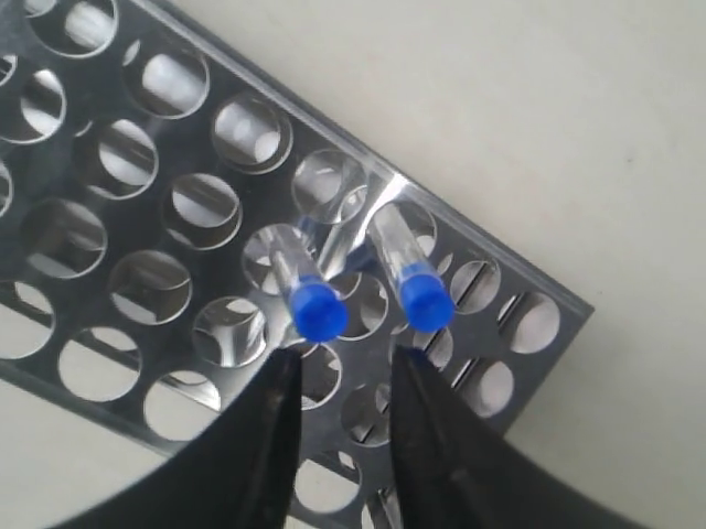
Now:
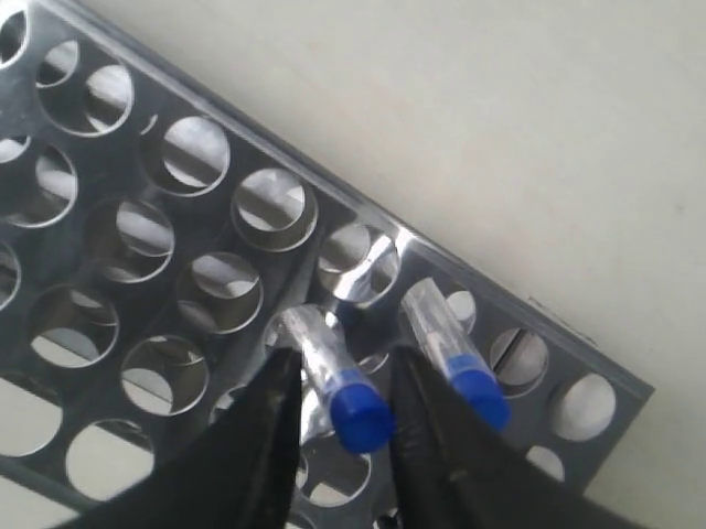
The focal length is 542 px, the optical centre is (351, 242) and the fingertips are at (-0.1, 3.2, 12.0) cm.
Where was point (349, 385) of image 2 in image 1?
[309, 285]
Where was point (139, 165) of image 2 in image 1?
[123, 88]
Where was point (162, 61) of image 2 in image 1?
out of view
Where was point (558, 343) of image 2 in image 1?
[510, 265]
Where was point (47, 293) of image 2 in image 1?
[39, 206]
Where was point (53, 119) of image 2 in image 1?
[42, 40]
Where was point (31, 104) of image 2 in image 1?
[20, 25]
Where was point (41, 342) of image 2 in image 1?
[33, 255]
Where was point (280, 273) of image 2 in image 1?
[258, 194]
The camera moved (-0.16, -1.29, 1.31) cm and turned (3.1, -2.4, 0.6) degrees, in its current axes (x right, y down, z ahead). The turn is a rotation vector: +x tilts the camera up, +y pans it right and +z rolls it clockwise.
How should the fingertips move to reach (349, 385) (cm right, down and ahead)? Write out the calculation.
In image 1: (309, 285)
Lens distortion: small
Corrected for the turn = (309, 285) rotated by (-3.1, 2.4, -0.6) degrees = (332, 315)
Shift in y = 315 - 385 = -70 px
Pixels from centre = 315 - 242 = 73 px
Depth = (focal length × move down - pixels from centre × move ahead) / shift = (542 × (-1.29) - 73 × 1.31) / (-70) = (-699.18 - 95.63) / (-70) = -794.81 / (-70) = 11.4 cm
Right of the camera = (x - centre x) × depth / focal length = (349 - 351) × 11.4 / 542 = 0.0 cm
Down from the camera = (y - centre y) × depth / focal length = (385 - 242) × 11.4 / 542 = 3.0 cm
Offset = (right, down, depth) - fingertips = (0.0, 3.0, 11.4) - (-0.1, 3.2, 12.0) = (0.1, -0.2, -0.6) cm
Is that point where the fingertips would close? yes
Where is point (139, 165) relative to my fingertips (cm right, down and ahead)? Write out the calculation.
In image 1: (123, 88)
Lens distortion: small
Corrected for the turn = (123, 88) rotated by (-3.1, 2.4, -0.6) degrees = (151, 124)
Shift in y = 124 - 165 = -41 px
Pixels from centre = 124 - 242 = -118 px
Depth = (focal length × move down - pixels from centre × move ahead) / shift = (542 × (-1.29) - (-118) × 1.31) / (-41) = (-699.18 - (-154.58)) / (-41) = -544.6 / (-41) = 13.3 cm
Right of the camera = (x - centre x) × depth / focal length = (139 - 351) × 13.3 / 542 = -5.2 cm
Down from the camera = (y - centre y) × depth / focal length = (165 - 242) × 13.3 / 542 = -1.9 cm
Offset = (right, down, depth) - fingertips = (-5.2, -1.9, 13.3) - (-0.1, 3.2, 12.0) = (-5.1, -5.1, 1.3) cm
Is that point where the fingertips would close? no
